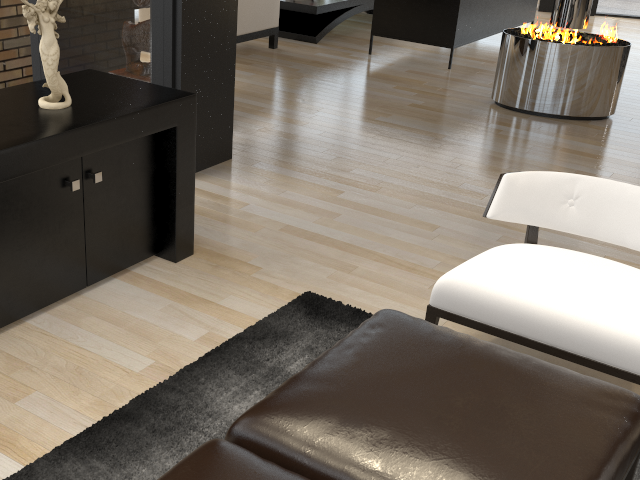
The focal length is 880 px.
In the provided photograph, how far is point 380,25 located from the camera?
8.15 metres

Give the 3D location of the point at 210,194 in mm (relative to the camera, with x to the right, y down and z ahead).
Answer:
(-587, -243, 4719)

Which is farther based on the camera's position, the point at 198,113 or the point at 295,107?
the point at 295,107

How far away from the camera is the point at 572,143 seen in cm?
608

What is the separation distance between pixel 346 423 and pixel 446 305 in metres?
1.01

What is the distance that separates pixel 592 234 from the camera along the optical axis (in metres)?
3.29

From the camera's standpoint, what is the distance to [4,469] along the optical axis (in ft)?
8.23

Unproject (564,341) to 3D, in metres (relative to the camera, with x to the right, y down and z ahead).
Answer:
(0.76, 0.32, 2.82)

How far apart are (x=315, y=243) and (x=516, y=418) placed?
7.14 ft

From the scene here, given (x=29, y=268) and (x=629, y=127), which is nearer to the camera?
(x=29, y=268)

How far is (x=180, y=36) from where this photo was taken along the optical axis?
460 centimetres

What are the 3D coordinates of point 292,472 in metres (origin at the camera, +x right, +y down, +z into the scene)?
(-0.06, 0.52, 1.94)

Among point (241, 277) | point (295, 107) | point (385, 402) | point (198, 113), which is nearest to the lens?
point (385, 402)

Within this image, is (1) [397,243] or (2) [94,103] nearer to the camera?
(2) [94,103]

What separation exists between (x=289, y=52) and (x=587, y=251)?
14.6 feet

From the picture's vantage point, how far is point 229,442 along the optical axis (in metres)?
2.01

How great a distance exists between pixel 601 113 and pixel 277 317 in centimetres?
402

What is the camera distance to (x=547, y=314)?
283 centimetres

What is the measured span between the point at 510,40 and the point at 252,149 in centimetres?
230

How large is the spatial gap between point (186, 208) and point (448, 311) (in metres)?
1.38

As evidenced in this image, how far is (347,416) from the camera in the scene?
6.90ft

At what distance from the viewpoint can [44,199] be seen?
322 centimetres

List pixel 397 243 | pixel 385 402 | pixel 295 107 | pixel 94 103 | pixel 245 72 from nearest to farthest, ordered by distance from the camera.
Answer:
1. pixel 385 402
2. pixel 94 103
3. pixel 397 243
4. pixel 295 107
5. pixel 245 72
